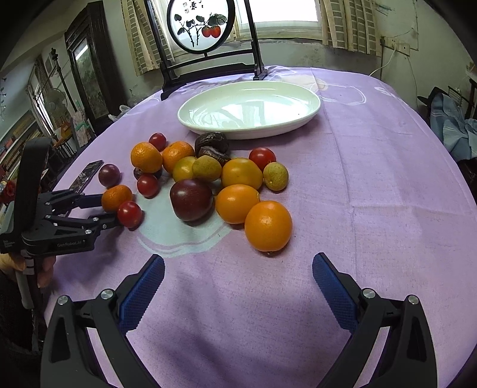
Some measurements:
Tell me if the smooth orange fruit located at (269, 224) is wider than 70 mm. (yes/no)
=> No.
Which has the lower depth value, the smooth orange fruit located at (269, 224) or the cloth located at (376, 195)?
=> That would be the smooth orange fruit.
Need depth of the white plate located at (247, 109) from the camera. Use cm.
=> I'd estimate 31.6 cm.
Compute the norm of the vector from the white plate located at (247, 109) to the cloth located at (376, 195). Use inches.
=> It comes to 10.5 in.
